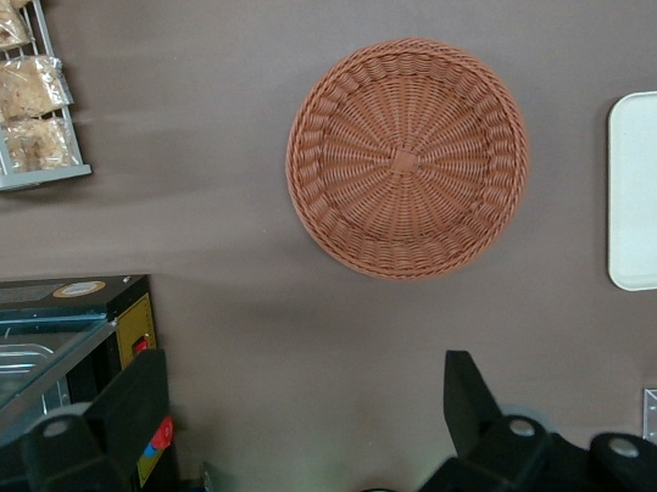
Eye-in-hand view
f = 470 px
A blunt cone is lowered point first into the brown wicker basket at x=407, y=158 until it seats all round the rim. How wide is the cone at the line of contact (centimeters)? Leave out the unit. 26.7
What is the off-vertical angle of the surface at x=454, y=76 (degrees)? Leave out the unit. 33
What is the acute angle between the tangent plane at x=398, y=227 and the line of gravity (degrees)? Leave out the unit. 89
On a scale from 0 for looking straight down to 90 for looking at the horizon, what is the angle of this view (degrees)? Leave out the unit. 15
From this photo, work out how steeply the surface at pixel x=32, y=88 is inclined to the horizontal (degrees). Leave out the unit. 1
